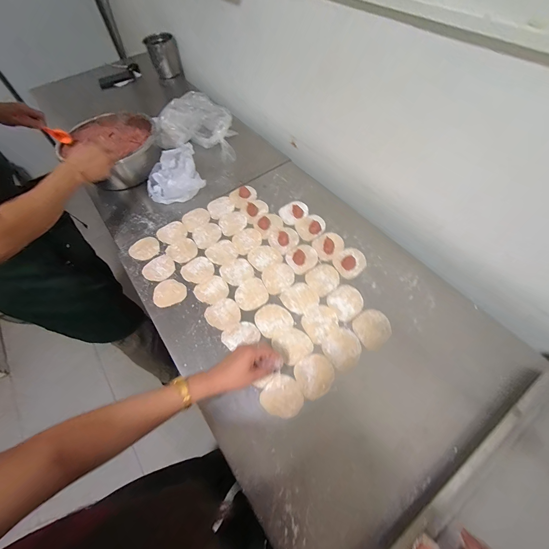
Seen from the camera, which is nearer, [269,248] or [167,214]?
[269,248]

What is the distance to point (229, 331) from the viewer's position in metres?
0.605

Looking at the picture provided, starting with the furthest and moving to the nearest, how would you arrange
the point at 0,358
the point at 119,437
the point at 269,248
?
the point at 0,358, the point at 269,248, the point at 119,437

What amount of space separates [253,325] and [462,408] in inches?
16.61

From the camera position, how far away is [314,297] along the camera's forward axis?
642mm

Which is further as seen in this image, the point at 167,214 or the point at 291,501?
the point at 167,214

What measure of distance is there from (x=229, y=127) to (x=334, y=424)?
36.95 inches

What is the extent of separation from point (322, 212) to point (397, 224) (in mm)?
260

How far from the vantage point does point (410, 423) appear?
48.6 centimetres

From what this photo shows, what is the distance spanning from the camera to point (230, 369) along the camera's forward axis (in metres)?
0.457

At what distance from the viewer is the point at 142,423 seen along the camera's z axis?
37.4 centimetres

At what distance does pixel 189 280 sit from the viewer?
2.230 ft

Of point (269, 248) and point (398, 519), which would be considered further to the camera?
point (269, 248)

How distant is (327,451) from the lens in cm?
47.9

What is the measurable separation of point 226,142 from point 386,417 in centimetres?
92.4

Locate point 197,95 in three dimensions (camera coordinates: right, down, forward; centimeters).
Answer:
(-28.7, -66.3, 101.2)

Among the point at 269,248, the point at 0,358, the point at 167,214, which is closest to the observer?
the point at 269,248

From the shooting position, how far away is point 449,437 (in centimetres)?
47.6

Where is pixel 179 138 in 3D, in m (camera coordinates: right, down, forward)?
(-0.332, -0.474, 0.950)

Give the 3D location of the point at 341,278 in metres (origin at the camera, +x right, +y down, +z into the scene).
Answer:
(0.162, 0.010, 0.663)

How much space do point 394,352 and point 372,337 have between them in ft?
0.166

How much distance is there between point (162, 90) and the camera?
129.6 centimetres

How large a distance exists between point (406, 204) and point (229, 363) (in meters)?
0.701
